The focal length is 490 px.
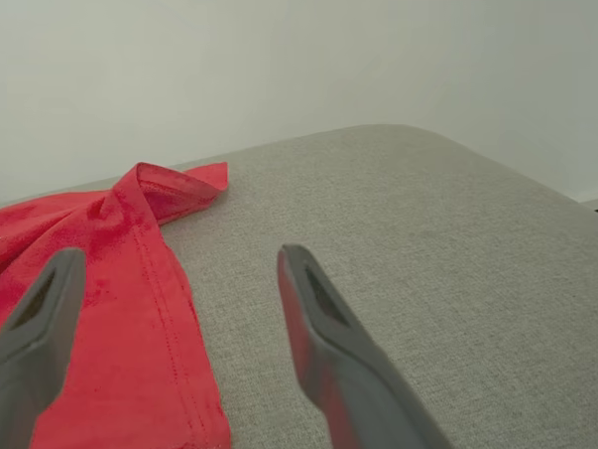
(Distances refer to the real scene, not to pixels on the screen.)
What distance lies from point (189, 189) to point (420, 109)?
47.8 centimetres

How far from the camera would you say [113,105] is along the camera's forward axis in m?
0.584

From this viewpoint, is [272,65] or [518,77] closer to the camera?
[272,65]

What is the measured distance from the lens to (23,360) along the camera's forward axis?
71mm

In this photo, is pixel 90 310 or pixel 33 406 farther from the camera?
pixel 90 310

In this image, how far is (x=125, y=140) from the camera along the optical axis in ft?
1.988

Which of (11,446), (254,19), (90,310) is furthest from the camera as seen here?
(254,19)

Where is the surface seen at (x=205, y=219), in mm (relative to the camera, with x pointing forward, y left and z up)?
(348, 67, 4)

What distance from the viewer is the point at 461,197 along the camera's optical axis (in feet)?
1.233

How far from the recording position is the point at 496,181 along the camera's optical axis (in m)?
0.404

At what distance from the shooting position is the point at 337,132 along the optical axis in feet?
1.729

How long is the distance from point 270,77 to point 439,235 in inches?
15.39

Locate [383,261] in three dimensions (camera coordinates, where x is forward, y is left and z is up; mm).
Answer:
(302, -49, -22)

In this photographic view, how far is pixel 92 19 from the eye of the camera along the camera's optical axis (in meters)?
0.539

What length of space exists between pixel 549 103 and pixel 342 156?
0.484 meters

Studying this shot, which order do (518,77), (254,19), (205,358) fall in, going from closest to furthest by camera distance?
(205,358) < (254,19) < (518,77)

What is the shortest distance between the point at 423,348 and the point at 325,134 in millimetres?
322

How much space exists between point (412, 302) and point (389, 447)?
0.208 meters

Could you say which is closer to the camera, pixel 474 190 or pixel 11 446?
pixel 11 446

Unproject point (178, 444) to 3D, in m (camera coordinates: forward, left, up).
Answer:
(0.187, 0.048, -0.089)

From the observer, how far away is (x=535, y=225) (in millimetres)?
341

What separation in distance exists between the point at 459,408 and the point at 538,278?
0.109m

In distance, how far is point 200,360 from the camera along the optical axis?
22.6 cm
